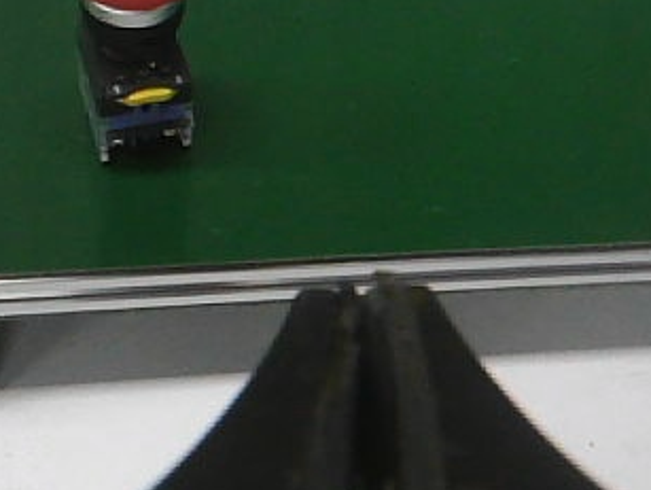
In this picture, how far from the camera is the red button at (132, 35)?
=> 28.7 cm
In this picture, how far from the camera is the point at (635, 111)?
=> 36.9 cm
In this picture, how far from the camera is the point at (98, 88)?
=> 30.0 cm
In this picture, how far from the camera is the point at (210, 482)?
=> 7.9 cm
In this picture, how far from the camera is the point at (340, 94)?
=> 35.7 cm
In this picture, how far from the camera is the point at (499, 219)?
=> 33.5 cm
